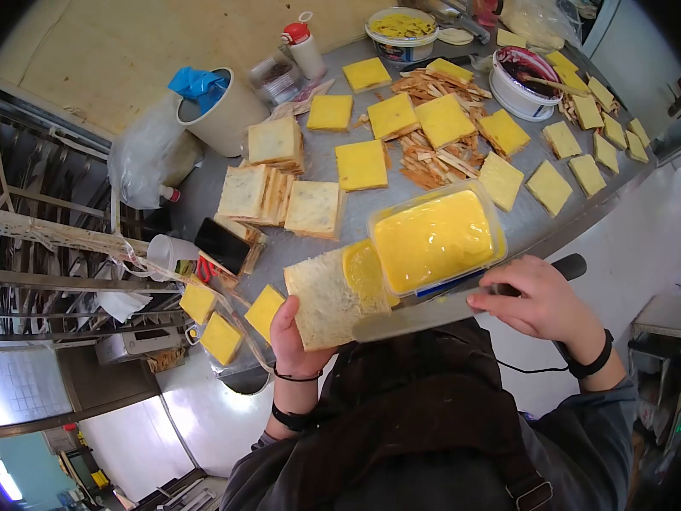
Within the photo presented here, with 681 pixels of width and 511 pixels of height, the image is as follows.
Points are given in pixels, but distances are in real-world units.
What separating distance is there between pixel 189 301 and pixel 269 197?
0.38 metres

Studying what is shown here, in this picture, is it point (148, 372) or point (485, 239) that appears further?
point (148, 372)

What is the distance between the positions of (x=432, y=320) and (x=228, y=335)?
0.51 metres

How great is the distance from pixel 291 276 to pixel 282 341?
0.258 ft

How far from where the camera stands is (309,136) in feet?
2.08

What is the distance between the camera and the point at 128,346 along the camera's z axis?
0.98m

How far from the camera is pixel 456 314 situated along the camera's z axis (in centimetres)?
25.7

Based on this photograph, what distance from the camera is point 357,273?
0.28 m

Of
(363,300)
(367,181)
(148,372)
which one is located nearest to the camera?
(363,300)

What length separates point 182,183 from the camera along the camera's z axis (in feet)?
2.31

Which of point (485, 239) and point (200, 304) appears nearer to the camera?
point (485, 239)

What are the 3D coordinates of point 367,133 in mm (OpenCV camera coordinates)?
(68, -299, 590)

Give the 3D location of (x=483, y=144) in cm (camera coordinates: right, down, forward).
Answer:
(35.1, -27.2, 53.2)

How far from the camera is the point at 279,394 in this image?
12.54 inches

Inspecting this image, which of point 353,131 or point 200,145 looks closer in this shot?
point 353,131

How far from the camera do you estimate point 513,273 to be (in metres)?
0.22

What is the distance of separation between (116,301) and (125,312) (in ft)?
0.15

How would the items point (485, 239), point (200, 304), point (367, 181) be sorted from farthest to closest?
1. point (200, 304)
2. point (367, 181)
3. point (485, 239)

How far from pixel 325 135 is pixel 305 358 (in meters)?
0.55

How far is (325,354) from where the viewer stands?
31.6 centimetres

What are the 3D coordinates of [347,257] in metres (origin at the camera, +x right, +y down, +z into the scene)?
(0.008, 0.003, 0.286)

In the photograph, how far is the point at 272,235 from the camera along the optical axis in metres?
0.62

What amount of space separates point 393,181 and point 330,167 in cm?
15.8
